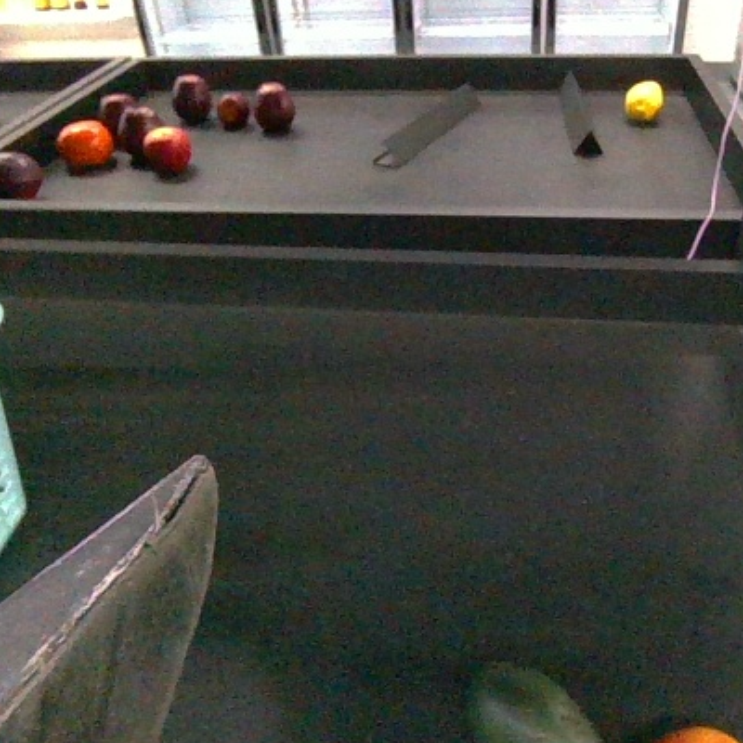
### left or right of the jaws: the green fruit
right

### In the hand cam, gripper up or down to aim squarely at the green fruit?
down

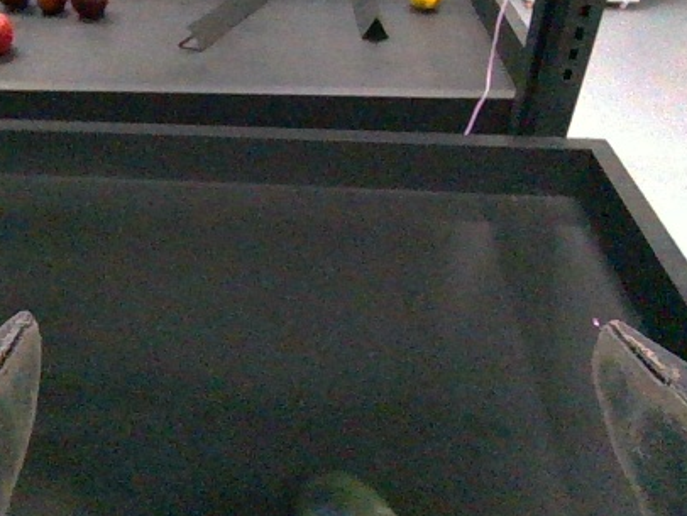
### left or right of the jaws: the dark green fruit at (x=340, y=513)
right

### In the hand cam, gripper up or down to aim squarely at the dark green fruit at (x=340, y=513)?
down

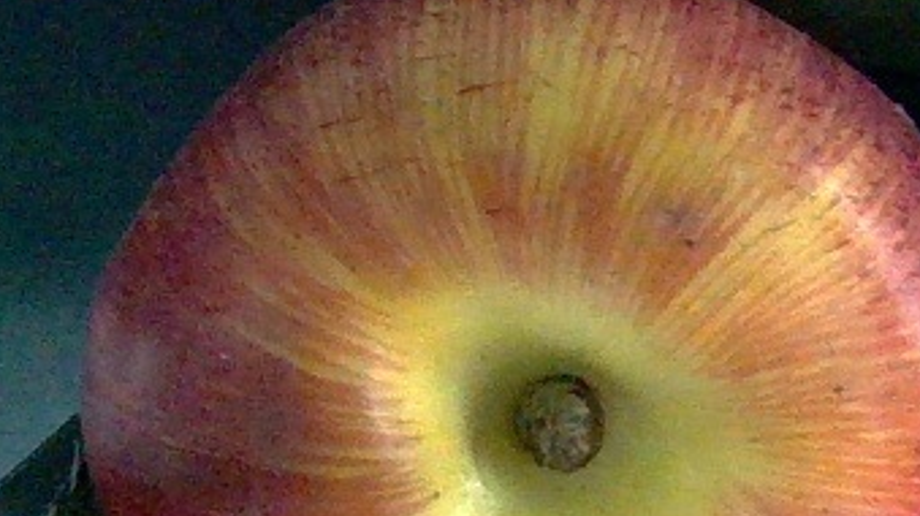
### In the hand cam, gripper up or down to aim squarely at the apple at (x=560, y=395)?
up

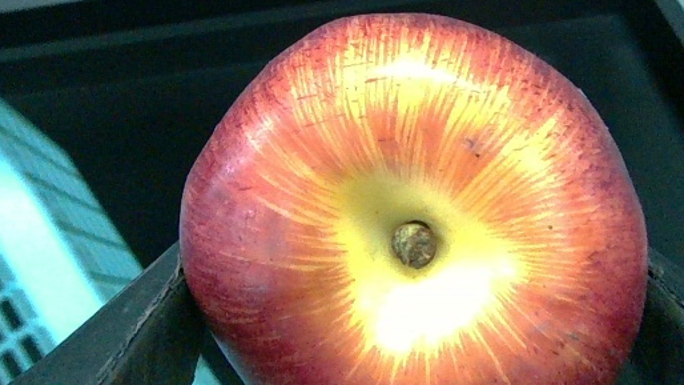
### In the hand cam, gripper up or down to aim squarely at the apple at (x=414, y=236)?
up

